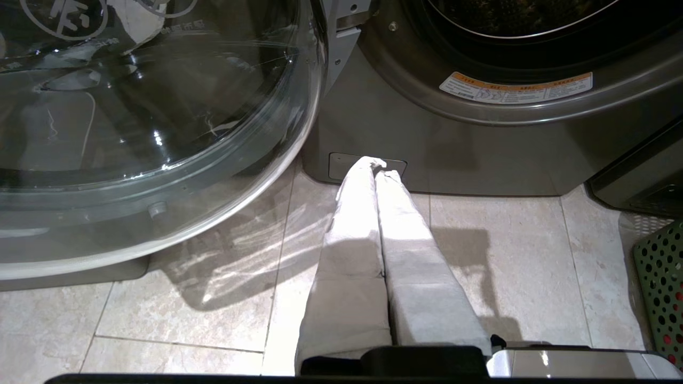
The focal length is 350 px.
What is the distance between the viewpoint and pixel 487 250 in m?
0.786

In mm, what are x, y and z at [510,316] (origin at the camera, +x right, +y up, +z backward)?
(355, -256, -723)

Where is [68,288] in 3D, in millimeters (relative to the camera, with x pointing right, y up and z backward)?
(-553, -193, -699)

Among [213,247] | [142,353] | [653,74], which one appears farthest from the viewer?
[213,247]

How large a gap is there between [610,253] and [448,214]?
0.382m

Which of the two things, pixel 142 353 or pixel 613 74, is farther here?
pixel 142 353

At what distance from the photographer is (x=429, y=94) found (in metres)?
0.566

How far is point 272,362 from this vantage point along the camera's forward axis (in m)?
0.657

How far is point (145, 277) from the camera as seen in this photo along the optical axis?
714 millimetres

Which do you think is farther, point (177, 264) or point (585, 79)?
point (177, 264)

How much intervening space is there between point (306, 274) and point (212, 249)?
0.696 feet

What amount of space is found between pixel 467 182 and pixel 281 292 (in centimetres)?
46.8

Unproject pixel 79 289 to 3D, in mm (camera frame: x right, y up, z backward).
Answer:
(-528, -194, -698)

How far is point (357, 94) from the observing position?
21.75 inches

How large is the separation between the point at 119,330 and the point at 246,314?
0.794 ft

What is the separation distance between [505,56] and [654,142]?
39.8cm

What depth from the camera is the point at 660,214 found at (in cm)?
82.0

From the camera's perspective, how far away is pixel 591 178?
33.52 inches

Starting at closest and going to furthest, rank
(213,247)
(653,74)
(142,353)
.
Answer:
(653,74)
(142,353)
(213,247)

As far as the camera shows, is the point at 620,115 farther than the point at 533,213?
No

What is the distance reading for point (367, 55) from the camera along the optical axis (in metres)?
0.485

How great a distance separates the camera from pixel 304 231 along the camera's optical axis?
30.80 inches

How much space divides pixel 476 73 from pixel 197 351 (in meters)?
0.698
